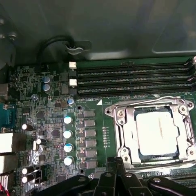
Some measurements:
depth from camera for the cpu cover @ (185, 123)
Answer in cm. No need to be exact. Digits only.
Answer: 17
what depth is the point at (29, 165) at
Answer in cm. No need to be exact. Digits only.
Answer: 17
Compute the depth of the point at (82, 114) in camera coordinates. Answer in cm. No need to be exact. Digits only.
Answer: 18
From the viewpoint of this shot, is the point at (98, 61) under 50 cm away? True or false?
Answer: true
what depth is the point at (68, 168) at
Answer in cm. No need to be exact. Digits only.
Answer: 16
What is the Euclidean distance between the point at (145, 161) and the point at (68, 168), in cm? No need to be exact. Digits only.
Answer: 8
